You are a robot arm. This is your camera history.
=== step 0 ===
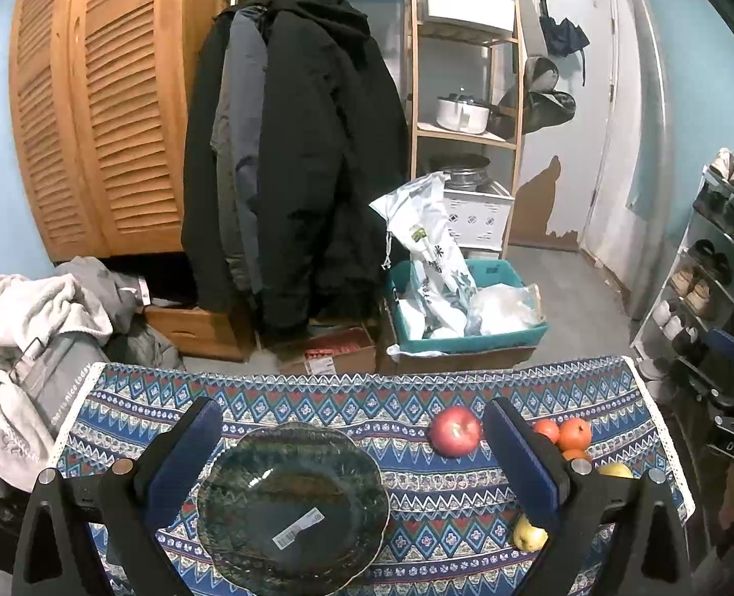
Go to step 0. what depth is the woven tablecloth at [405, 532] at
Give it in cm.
Around 30.1 cm
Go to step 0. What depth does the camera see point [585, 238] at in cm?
Around 164.0 cm
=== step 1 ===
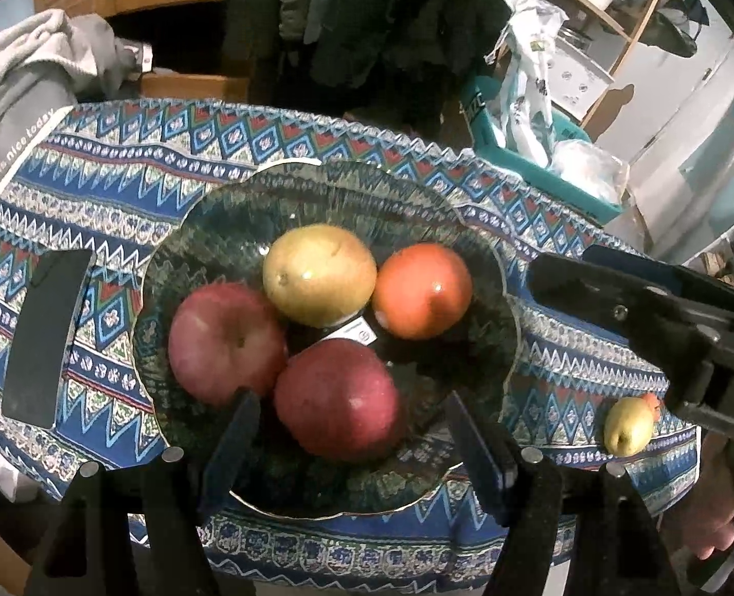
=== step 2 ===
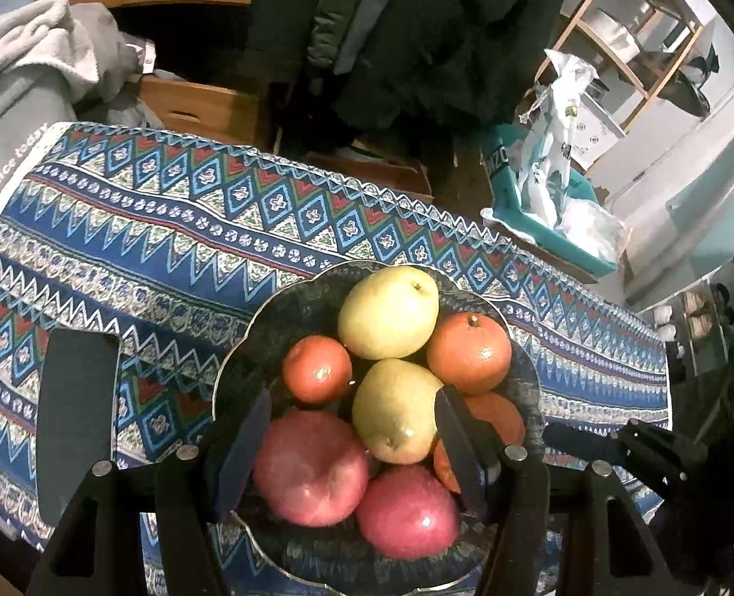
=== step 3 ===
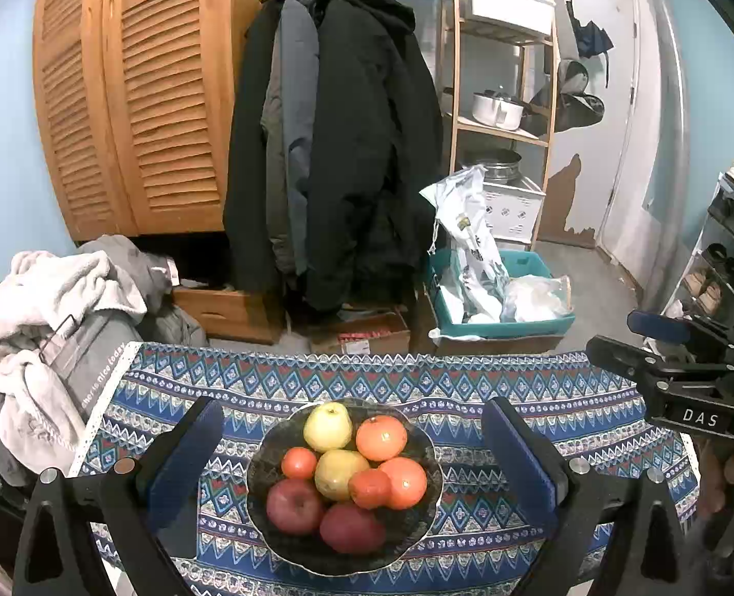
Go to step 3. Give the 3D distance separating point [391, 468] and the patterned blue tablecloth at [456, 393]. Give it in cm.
Around 17.8 cm
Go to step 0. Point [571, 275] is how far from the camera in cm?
Around 149.0 cm
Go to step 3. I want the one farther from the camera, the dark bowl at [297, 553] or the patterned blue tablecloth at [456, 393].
The patterned blue tablecloth
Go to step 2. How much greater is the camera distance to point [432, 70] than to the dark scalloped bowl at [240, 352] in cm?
Around 24.0 cm
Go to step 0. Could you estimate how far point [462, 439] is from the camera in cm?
Around 37.1 cm
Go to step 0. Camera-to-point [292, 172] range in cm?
Around 51.5 cm
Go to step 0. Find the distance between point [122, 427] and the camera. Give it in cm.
Around 38.0 cm
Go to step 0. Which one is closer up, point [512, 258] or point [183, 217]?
Point [183, 217]
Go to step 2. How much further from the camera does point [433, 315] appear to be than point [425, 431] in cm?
Around 3.4 cm
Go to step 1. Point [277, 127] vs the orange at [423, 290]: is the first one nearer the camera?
No
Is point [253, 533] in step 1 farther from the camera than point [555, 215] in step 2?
No
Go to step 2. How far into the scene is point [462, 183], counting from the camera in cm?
Around 57.4 cm
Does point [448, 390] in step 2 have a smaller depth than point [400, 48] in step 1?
Yes
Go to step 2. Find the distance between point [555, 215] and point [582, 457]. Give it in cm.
Around 51.7 cm
